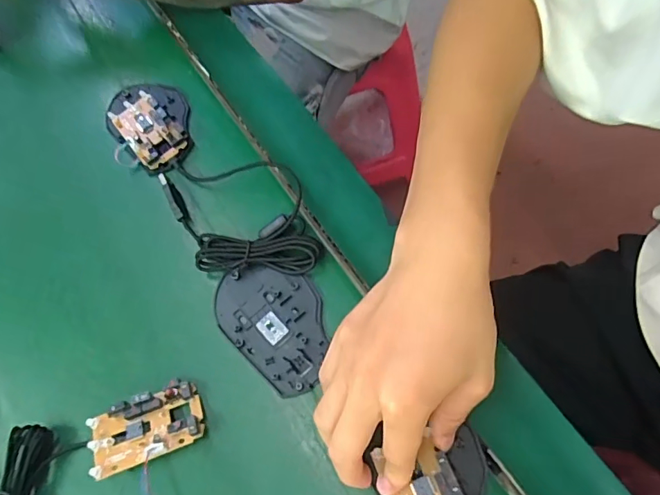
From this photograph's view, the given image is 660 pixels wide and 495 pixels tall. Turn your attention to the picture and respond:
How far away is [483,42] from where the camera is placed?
0.308 meters

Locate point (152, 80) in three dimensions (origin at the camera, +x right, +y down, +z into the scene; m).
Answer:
(-0.180, -0.170, 0.492)

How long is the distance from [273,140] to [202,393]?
0.222 meters

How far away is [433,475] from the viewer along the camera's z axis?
30.1 cm

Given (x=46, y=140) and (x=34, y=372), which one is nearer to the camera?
(x=34, y=372)

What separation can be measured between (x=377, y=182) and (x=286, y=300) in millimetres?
790

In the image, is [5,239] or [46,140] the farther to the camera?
[46,140]

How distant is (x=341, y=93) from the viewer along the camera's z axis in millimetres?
726

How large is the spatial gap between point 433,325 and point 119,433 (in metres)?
0.242

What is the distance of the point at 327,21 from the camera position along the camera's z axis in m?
0.682

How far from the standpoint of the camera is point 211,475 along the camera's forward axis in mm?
335

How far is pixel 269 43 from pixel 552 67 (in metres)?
0.466

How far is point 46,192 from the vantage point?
0.463 meters

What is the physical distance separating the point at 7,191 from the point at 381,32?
542 millimetres

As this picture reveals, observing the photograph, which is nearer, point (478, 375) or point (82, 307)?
point (478, 375)

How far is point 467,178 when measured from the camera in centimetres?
28.0

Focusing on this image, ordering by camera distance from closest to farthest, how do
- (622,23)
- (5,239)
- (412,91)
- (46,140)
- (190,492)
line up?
(622,23), (190,492), (5,239), (46,140), (412,91)

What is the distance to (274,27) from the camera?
0.692 meters

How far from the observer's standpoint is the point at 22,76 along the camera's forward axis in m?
0.555

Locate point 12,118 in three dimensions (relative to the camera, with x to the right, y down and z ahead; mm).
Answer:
(-344, -140, 526)

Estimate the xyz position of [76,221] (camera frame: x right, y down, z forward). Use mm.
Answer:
(-233, -24, 446)

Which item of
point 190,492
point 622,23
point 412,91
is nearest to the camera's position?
point 622,23

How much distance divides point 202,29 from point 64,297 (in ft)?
0.972
